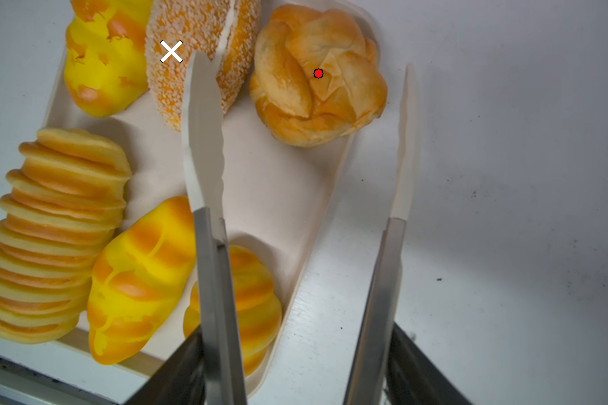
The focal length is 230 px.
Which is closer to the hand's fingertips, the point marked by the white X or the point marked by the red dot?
point marked by the red dot
